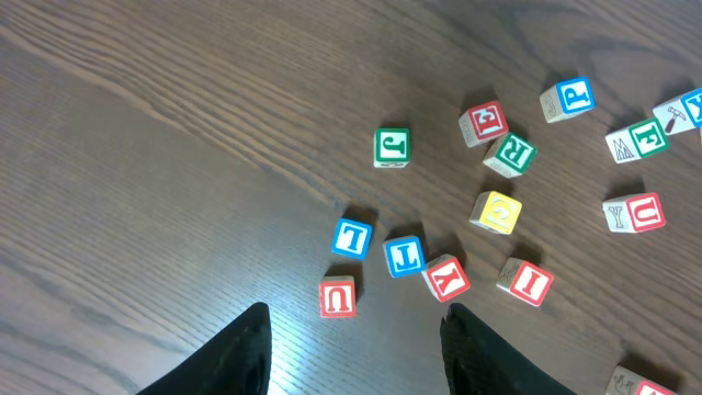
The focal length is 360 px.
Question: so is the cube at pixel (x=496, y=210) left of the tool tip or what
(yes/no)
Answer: No.

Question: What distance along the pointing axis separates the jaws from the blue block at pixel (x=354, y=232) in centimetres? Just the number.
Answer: 19.4

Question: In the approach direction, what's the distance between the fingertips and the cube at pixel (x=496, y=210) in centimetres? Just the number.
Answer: 20.4

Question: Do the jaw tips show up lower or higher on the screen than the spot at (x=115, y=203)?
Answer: Lower.

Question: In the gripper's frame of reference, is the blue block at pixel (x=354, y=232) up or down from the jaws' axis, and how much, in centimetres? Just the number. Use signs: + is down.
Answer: 9.0

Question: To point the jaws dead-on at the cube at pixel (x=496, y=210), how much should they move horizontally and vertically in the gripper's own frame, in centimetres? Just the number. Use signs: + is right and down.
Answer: [12.5, 7.4]

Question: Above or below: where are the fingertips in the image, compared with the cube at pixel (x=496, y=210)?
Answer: Below.

